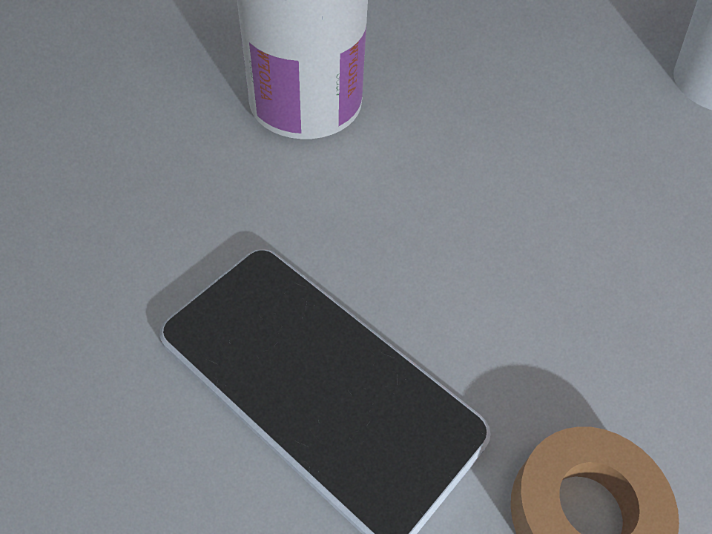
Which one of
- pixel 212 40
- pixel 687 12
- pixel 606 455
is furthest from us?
pixel 687 12

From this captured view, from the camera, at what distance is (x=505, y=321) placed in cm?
34.4

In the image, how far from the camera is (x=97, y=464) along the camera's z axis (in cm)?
29.5

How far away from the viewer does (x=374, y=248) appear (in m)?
0.366

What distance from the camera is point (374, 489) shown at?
11.24 inches

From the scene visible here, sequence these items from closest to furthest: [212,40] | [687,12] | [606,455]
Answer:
[606,455]
[212,40]
[687,12]

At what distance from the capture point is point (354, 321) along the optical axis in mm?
331

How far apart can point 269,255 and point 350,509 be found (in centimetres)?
13.3

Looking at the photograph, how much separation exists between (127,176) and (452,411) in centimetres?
22.4

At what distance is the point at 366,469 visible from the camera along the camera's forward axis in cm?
29.0

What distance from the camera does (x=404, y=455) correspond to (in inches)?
11.59

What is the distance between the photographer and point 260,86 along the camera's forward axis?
1.251ft

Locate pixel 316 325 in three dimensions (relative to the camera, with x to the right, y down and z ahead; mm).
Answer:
(-19, 28, 329)

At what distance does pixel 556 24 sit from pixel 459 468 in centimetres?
33.5

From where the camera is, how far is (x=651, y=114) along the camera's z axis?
43.5 centimetres

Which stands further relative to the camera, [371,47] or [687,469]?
[371,47]

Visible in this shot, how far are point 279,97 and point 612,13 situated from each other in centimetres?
26.9

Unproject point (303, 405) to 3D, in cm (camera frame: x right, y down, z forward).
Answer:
(-2.3, 6.2, 30.6)

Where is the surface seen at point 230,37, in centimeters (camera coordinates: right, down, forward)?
(-8.5, -15.5, 46.2)

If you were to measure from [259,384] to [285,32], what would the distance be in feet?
0.570

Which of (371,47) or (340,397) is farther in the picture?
(371,47)

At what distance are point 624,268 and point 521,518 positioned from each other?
0.506 feet
